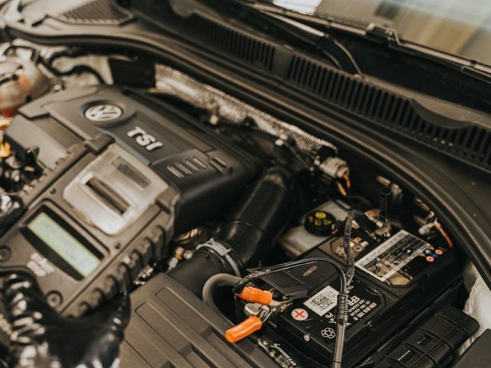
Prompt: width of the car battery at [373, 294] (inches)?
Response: About 6.4 inches.

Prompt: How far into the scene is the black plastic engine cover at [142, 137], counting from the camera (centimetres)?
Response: About 117.4 centimetres.

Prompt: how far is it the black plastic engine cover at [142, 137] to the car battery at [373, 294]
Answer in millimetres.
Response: About 425 millimetres.

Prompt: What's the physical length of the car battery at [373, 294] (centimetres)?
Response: About 27.4 centimetres.

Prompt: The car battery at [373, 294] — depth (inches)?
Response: About 40.2 inches.

